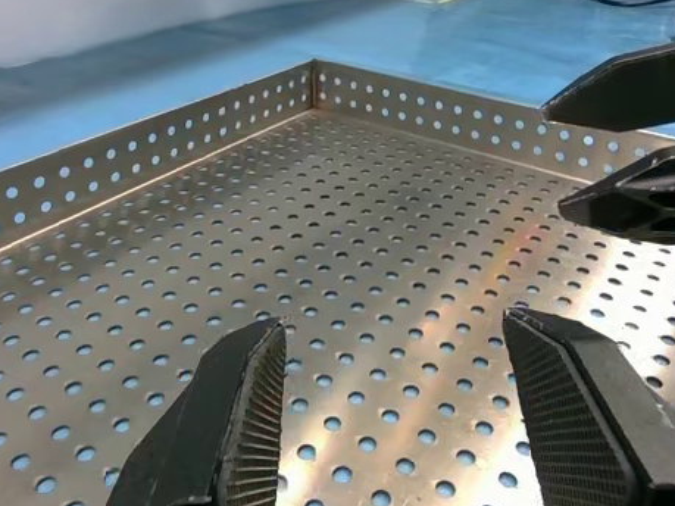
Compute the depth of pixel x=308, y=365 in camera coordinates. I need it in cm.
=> approx. 23.7 centimetres
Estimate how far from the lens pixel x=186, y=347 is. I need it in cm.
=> approx. 24.6 centimetres
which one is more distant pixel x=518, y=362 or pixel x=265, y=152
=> pixel x=265, y=152
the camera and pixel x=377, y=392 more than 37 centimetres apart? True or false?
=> false
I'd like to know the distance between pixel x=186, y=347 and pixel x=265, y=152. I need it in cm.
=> approx. 19.6 centimetres
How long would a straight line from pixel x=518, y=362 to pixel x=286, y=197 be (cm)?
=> approx. 26.1 centimetres
